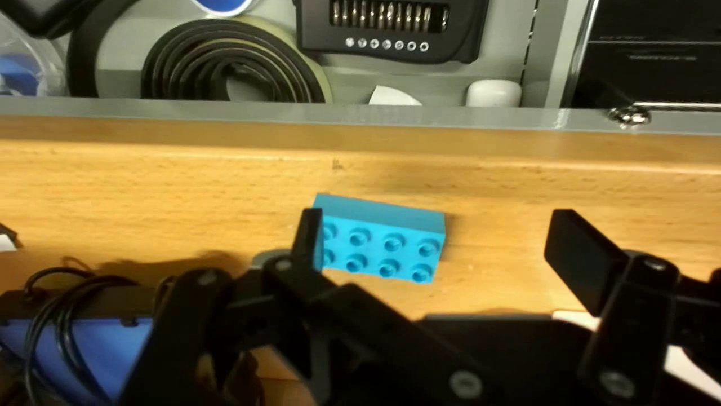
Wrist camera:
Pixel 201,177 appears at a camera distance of 21.2cm.
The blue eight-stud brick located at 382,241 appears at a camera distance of 19.2cm.
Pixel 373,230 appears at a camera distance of 19.3cm.
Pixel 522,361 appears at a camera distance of 8.3cm.
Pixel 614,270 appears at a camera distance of 12.2cm.
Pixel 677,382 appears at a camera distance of 7.9cm.
